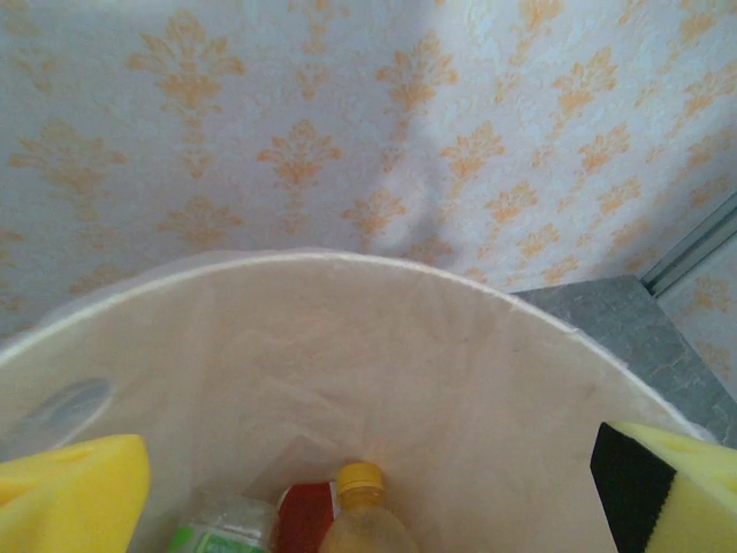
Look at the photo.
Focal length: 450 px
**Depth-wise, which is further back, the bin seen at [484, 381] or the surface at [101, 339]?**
bin seen at [484, 381]

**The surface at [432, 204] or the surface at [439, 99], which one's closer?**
surface at [439, 99]

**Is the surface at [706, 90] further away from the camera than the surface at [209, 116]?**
Yes

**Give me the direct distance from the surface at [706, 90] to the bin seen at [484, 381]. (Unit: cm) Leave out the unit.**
37.6

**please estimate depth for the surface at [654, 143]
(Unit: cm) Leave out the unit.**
42.9

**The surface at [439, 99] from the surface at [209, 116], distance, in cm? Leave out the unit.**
15.5

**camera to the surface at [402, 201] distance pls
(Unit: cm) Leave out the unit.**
38.8

